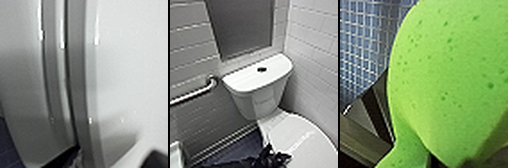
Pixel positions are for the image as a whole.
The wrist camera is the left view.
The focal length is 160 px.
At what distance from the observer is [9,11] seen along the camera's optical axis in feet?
0.397

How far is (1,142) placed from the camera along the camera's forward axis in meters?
0.531

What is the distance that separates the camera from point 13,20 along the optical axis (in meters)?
0.121

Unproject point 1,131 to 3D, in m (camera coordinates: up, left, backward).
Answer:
(-0.150, 0.261, -0.529)

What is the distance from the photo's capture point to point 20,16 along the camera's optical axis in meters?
0.118

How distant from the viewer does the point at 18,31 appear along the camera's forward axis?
120mm

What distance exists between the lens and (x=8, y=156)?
0.549 meters

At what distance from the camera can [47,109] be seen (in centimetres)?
12.8

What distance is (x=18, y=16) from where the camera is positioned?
118 mm

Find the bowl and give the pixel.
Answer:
[15,81]

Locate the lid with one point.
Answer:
(143,75)
